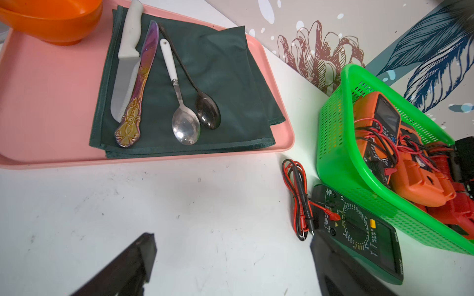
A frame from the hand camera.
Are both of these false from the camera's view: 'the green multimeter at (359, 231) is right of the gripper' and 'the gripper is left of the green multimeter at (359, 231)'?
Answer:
no
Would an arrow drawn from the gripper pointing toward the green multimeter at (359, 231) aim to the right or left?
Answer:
right
